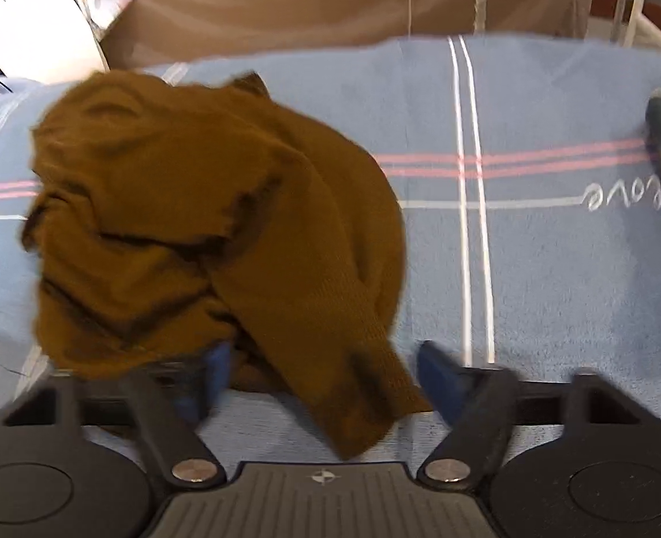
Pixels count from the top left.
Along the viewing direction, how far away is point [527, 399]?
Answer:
80mm
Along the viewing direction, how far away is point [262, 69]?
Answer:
400mm
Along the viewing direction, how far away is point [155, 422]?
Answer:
69mm
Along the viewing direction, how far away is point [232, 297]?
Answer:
238mm
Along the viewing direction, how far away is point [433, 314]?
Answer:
240mm
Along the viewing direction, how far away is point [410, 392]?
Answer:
197mm
